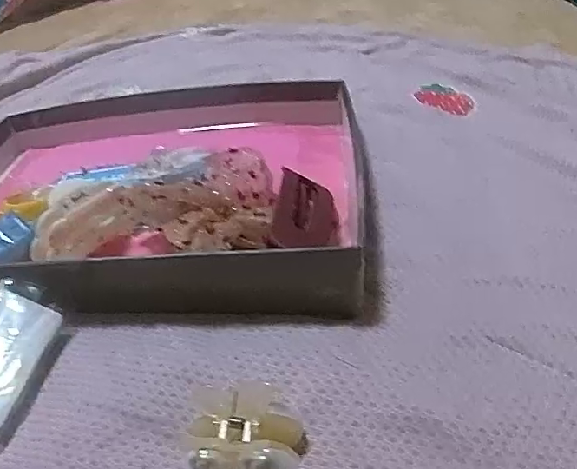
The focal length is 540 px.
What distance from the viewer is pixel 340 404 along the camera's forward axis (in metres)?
0.208

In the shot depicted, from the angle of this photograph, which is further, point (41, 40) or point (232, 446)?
point (41, 40)

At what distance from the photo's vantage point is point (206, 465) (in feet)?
0.589

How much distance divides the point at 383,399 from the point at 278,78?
38.7 centimetres

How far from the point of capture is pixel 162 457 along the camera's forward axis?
19.2 centimetres

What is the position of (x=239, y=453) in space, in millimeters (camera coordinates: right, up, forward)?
(-17, -77, 176)

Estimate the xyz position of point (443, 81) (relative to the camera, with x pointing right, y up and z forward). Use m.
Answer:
(0.156, 0.157, 0.505)

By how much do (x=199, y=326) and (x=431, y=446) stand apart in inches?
4.85

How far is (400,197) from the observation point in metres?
0.335

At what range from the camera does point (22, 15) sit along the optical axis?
1.228 meters

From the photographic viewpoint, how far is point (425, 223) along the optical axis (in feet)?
1.021

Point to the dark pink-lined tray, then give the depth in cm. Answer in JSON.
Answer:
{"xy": [144, 287], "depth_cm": 25.1}

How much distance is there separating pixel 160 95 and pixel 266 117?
90 mm

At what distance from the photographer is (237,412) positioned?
18.8cm

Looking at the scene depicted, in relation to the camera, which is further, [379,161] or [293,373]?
[379,161]

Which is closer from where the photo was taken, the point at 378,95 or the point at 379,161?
the point at 379,161

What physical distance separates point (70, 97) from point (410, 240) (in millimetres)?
404

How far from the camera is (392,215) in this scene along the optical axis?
1.046 ft
